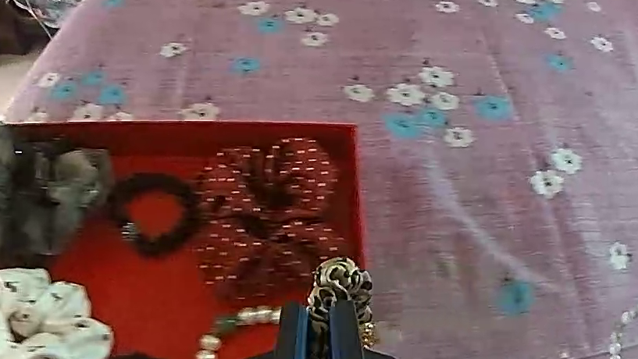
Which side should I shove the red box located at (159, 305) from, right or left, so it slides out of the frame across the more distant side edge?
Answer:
left
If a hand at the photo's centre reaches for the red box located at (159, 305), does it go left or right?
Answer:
left
